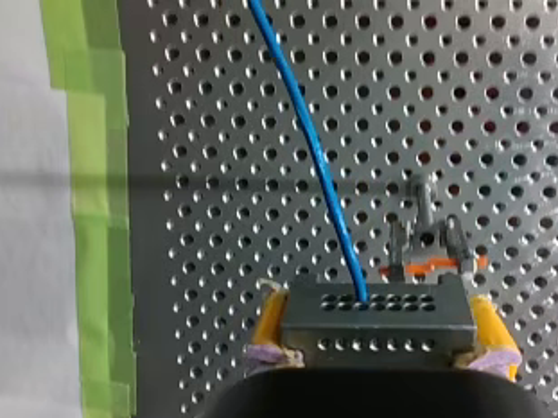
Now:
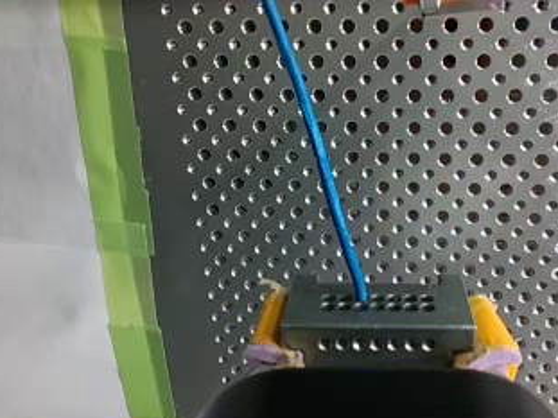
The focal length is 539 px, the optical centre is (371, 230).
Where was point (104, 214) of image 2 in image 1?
[91, 372]
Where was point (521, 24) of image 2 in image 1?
[482, 220]
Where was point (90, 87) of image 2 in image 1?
[91, 257]
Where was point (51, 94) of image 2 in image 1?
[52, 261]
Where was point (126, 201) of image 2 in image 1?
[113, 361]
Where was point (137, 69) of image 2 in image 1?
[137, 244]
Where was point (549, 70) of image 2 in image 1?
[508, 260]
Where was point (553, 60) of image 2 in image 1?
[511, 250]
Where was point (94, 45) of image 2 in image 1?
[99, 223]
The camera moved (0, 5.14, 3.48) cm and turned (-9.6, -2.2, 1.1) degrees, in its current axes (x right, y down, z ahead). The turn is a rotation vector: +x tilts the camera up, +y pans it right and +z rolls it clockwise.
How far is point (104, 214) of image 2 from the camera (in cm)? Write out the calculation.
In image 1: (91, 372)
Lens distortion: small
With the camera's turn undone = (91, 372) rotated by (9.6, 2.2, -1.1) degrees = (126, 282)
Parallax in y = 282 - 214 = 68 px
Pixels from centre = 282 - 230 = 52 px
Depth = (focal length * move down - pixels from centre * move ahead) / parallax = (539 * 5.14 - 52 * 3.48) / 68 = (2770.46 - 180.96) / 68 = 2589.5 / 68 = 38.1 cm
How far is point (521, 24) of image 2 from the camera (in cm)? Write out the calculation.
In image 1: (482, 220)
Lens distortion: small
With the camera's turn undone = (482, 220) rotated by (9.6, 2.2, -1.1) degrees = (505, 126)
Parallax in y = 126 - 24 = 102 px
Pixels from centre = 126 - 230 = -104 px
Depth = (focal length * move down - pixels from centre * move ahead) / parallax = (539 * 5.14 - (-104) * 3.48) / 102 = (2770.46 - (-361.92)) / 102 = 3132.38 / 102 = 30.7 cm
